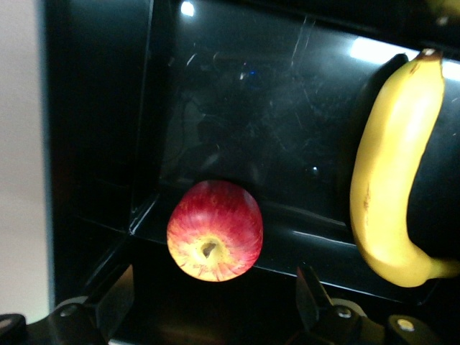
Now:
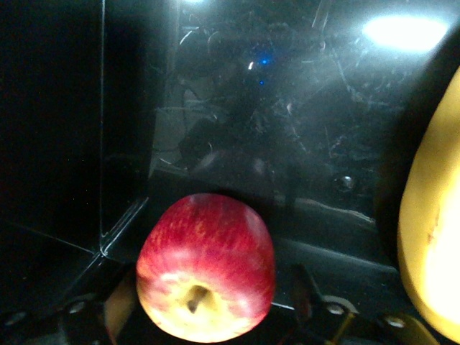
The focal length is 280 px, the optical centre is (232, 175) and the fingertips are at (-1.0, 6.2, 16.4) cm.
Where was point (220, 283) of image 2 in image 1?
[225, 234]
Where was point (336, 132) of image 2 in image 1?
[305, 136]
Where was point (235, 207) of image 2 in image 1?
[236, 188]
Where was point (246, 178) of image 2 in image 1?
[243, 169]
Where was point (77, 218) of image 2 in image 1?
[117, 204]
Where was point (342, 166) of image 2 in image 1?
[310, 160]
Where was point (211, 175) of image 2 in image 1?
[218, 168]
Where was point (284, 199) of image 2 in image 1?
[271, 184]
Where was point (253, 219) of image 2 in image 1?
[248, 197]
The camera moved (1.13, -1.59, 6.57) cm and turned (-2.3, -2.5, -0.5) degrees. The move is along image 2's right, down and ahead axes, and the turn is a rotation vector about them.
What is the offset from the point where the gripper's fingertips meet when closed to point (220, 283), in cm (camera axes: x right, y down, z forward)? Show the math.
Same point in image 1: (225, 234)
Lens distortion: small
Corrected for the turn = (225, 234) rotated by (2.3, 2.5, 0.5) degrees = (237, 222)
Disparity in y = 222 - 283 = -61 px
Pixels from centre = 222 - 175 = 47 px
Depth = (focal length × move down - pixels from centre × move ahead) / disparity = (280 × (-1.59) - 47 × 6.57) / (-61) = (-445.2 - 308.79) / (-61) = -753.99 / (-61) = 12.4 cm
Right of the camera = (x - centre x) × depth / focal length = (220 - 232) × 12.4 / 280 = -0.5 cm
Down from the camera = (y - centre y) × depth / focal length = (283 - 175) × 12.4 / 280 = 4.8 cm
From the fingertips = (right, down, depth) - fingertips = (-0.5, 4.8, 12.4) - (-1.0, 6.2, 16.4) = (0.5, -1.4, -4.0) cm
If I closed now, would that point be between the fingertips? maybe
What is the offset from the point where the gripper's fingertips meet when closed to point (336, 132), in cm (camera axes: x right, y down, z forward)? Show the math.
Same point in image 1: (305, 136)
Lens distortion: small, but there's too little parallax to triangulate reliably
Estimated depth ≈ 15.0 cm
Right of the camera = (x - centre x) × depth / focal length = (336 - 232) × 15.0 / 280 = 5.6 cm
Down from the camera = (y - centre y) × depth / focal length = (132 - 175) × 15.0 / 280 = -2.3 cm
From the fingertips = (right, down, depth) - fingertips = (5.6, -2.3, 15.0) - (-1.0, 6.2, 16.4) = (6.6, -8.5, -1.4) cm
If I closed now, would that point be between the fingertips? no
